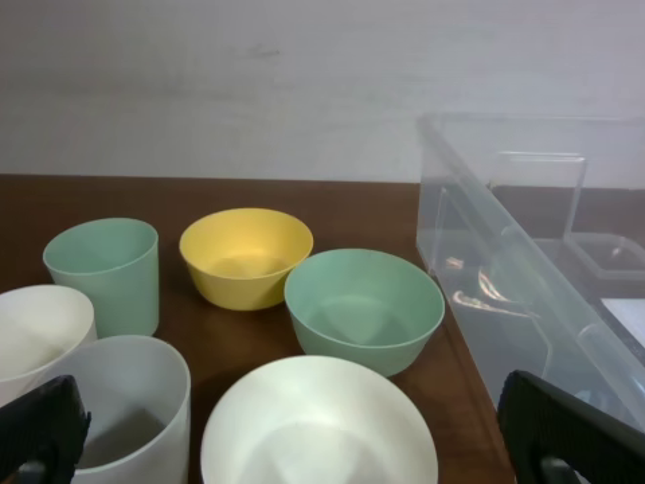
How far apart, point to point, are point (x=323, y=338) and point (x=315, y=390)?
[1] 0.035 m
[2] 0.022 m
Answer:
1
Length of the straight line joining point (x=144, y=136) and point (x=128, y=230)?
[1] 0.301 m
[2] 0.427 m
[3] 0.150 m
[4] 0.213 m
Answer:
1
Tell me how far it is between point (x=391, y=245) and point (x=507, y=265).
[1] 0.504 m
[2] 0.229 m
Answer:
2
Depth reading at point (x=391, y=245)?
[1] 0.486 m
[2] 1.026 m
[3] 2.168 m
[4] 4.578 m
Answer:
1
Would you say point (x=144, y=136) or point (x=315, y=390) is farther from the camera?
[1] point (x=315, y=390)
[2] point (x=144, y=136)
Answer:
2
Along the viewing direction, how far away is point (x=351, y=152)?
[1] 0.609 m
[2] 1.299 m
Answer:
1
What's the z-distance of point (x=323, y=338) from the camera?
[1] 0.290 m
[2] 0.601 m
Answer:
1
